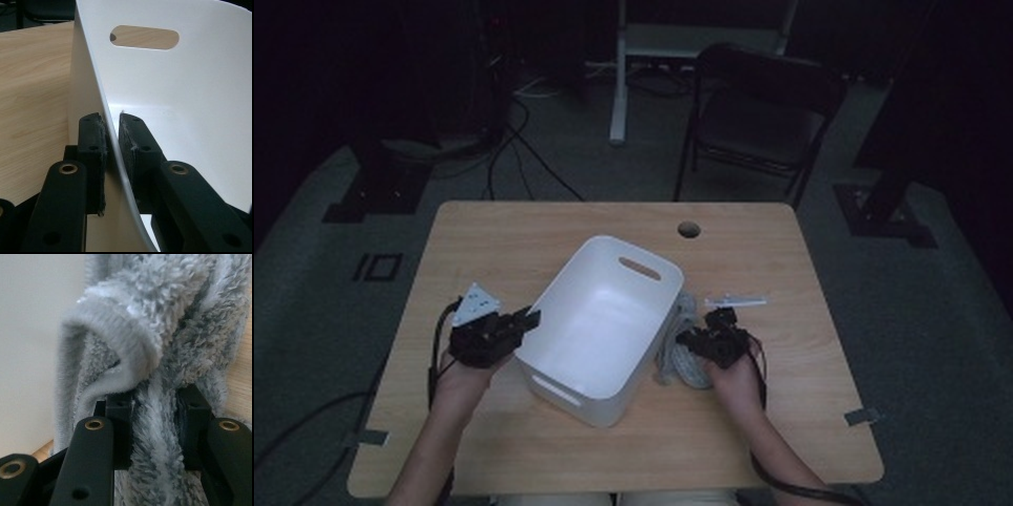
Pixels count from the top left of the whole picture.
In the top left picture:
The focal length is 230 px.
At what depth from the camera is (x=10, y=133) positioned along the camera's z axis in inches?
9.77

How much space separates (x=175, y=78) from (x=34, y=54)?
9.36 inches

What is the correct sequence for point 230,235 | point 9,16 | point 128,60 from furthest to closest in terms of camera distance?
point 9,16, point 128,60, point 230,235

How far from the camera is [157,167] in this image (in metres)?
0.076

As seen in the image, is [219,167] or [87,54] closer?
[87,54]

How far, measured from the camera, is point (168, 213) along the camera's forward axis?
0.069 meters

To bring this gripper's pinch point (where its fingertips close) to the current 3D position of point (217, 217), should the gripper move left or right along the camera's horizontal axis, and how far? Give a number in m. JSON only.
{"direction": "right", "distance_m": 0.030}

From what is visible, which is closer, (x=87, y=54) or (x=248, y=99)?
(x=87, y=54)

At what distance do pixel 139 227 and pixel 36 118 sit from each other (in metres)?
0.239

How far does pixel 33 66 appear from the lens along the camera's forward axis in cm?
34.8

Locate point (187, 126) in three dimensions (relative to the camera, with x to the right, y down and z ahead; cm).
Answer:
(7.7, 0.1, 31.2)

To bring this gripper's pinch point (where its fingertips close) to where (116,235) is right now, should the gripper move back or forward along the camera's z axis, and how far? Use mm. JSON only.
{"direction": "back", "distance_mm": 27}

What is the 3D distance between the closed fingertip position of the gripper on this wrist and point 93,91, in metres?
0.033

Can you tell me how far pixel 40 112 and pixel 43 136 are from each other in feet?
0.137

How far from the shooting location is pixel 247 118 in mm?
257

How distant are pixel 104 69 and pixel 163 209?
0.756 ft

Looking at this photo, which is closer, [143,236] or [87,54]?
[143,236]

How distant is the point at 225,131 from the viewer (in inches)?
10.87

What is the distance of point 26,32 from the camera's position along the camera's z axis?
0.422 meters

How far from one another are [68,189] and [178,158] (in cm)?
22.8

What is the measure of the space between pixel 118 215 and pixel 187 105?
25.7 centimetres

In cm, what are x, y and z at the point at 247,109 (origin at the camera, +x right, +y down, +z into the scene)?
(12.3, -1.7, 25.8)

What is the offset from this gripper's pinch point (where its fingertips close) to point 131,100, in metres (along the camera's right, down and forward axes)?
(0.016, -0.042, 0.201)

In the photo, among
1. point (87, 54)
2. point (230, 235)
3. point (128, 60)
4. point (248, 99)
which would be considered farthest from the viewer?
point (128, 60)

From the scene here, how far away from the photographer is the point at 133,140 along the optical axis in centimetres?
8.3

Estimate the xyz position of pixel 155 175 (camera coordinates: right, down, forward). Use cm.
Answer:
(0.9, 1.6, 7.6)

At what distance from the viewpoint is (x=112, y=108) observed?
305mm
